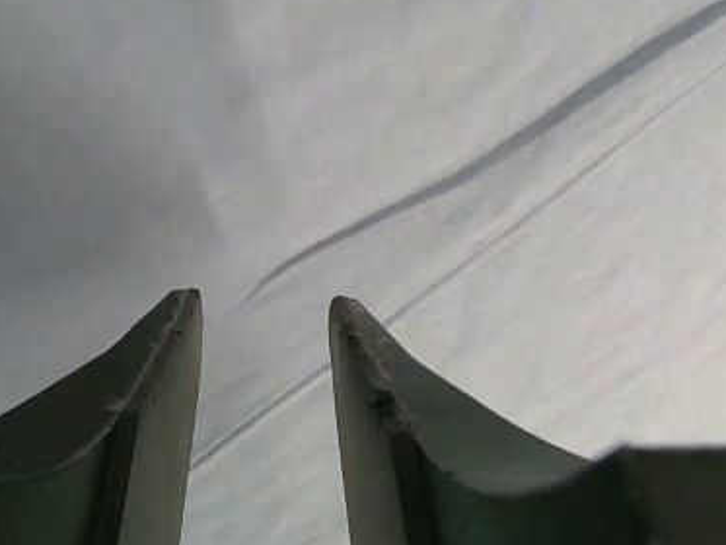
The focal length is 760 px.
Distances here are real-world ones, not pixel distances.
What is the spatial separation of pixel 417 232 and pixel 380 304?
0.074ft

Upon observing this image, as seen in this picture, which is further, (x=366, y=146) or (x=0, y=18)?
(x=366, y=146)

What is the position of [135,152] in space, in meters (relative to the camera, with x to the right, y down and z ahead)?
(-0.049, -0.026, 0.157)

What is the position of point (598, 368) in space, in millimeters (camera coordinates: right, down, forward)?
(85, 35, 292)

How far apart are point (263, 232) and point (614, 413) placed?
0.610 ft

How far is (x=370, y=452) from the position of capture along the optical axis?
8.2 cm

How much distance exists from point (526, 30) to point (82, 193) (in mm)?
127

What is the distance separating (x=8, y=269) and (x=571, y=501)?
0.14 meters

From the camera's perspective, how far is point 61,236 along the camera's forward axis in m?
0.15

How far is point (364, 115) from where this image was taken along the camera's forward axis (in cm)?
18.8

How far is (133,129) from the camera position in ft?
0.51

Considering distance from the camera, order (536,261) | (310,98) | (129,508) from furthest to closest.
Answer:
(536,261)
(310,98)
(129,508)

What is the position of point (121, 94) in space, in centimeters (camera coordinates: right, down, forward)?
(-5.0, -3.7, 15.0)

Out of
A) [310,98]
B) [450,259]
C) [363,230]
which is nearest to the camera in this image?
[310,98]

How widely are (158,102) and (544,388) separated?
0.18m

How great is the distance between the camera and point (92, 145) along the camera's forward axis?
0.15 metres

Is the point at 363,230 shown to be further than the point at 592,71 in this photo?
No

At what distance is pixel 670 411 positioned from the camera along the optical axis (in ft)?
1.10

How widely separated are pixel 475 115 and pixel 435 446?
0.15m

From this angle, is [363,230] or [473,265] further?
[473,265]

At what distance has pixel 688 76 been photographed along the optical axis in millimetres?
256

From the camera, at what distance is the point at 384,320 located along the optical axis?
8.65 inches

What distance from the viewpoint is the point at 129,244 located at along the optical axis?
165mm
